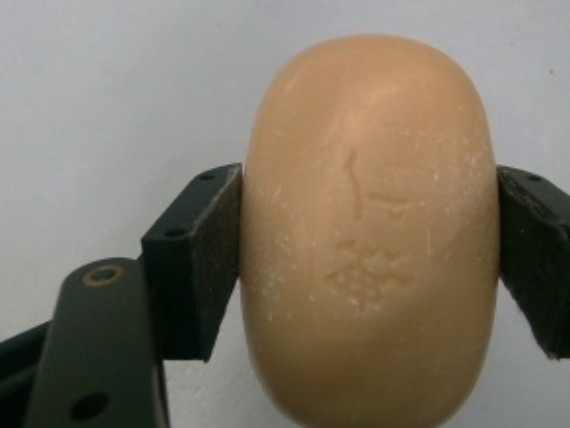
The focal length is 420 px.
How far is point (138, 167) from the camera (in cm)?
17.7
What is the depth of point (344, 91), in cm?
8.2
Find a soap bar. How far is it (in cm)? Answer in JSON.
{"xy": [369, 241], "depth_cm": 7.8}
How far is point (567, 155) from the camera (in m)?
0.17
